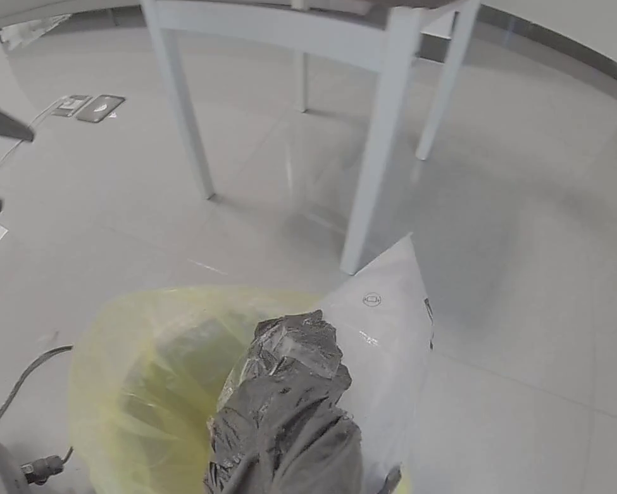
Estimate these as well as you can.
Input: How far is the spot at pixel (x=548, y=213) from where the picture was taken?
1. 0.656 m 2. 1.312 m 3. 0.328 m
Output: 1
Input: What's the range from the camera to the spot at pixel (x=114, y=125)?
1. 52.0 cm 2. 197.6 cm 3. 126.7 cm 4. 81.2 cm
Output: 4
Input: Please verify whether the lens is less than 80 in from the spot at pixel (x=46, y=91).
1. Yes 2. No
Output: 1
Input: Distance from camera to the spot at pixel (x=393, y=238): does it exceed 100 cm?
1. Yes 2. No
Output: 2
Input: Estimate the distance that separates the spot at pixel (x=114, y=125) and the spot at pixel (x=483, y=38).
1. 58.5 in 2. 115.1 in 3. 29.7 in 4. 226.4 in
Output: 1
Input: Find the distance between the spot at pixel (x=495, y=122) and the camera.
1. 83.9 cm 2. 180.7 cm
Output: 1
